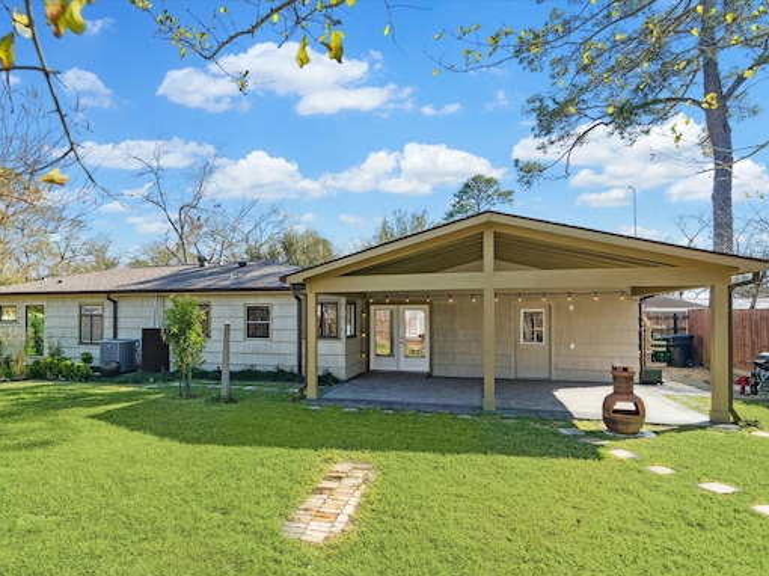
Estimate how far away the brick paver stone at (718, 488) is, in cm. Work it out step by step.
Endpoints: (698, 483), (737, 492)
Real span: about 37.0 cm
Span in pixels = sqrt((737 - 698)^2 + (492 - 483)^2) = 40 px
Focal length: about 500 px
Distance from the camera = focal length * real span / span in pixels = 500 * 37.0 / 40 = 462.5 cm
